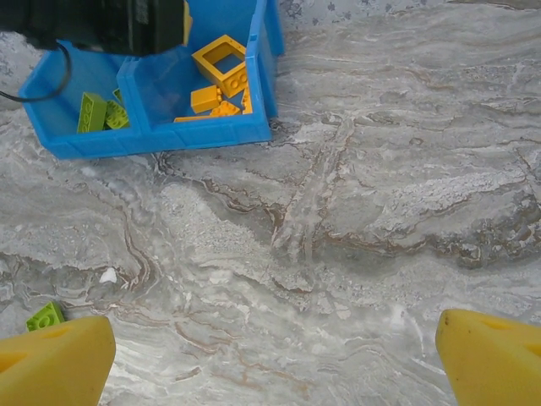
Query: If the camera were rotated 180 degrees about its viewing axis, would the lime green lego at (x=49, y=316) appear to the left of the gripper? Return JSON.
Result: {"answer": "no"}
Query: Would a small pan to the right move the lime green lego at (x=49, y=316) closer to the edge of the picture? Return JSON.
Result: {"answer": "yes"}
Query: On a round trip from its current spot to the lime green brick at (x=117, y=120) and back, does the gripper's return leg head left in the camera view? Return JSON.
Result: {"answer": "no"}
